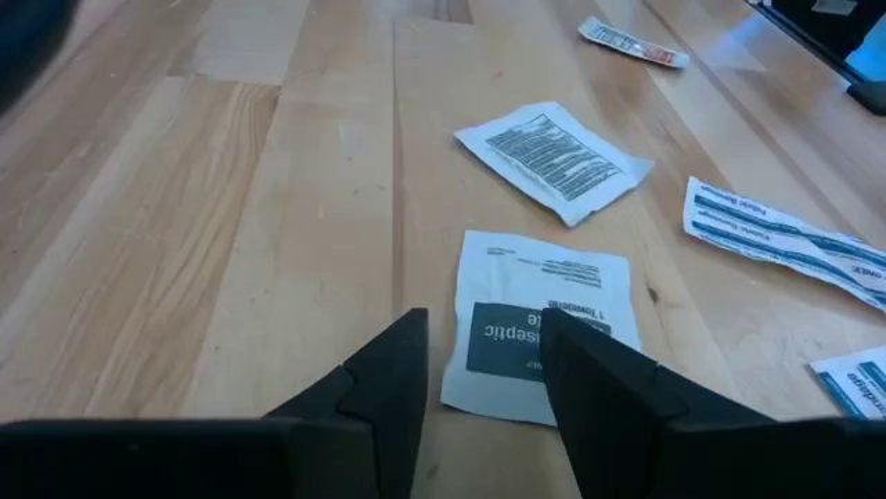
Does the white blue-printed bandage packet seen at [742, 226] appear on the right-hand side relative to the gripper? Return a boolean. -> true
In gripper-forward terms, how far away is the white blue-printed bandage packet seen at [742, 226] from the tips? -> 6 centimeters.
